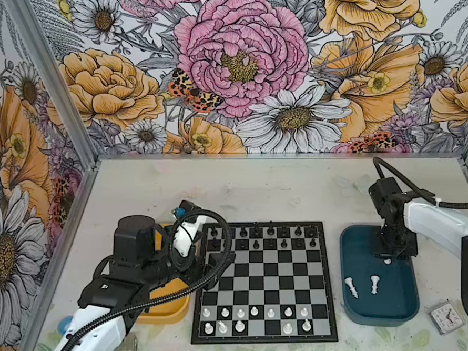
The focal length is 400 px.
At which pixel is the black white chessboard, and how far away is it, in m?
(275, 288), 0.937 m
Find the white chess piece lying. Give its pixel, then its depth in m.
(348, 279), 0.953 m
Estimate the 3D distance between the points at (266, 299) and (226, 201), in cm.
32.6
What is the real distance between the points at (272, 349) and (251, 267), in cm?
19.9
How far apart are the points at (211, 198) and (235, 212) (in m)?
0.09
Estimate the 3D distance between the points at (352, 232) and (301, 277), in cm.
17.1
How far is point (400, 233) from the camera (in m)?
0.81
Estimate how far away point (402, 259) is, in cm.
89.9
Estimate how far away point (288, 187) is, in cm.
116.2
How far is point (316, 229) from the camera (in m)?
1.04
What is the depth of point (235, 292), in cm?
92.8
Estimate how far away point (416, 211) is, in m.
0.70
